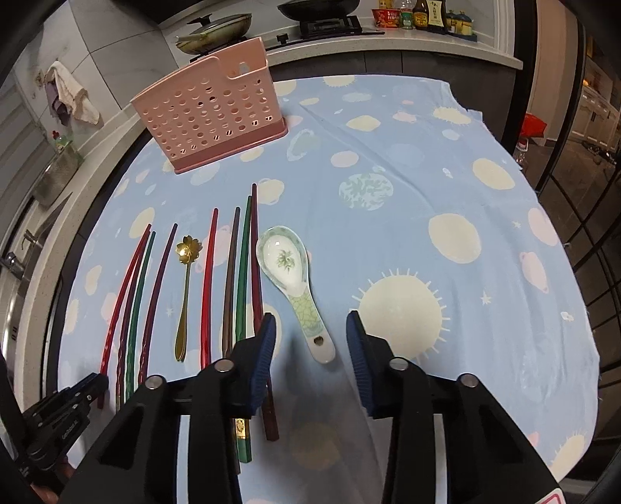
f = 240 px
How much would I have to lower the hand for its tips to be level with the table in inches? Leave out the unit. 1.2
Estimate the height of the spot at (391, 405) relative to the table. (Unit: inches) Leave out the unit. 3.1
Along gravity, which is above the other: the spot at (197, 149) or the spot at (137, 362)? spot at (197, 149)
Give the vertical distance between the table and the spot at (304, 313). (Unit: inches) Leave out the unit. 0.6
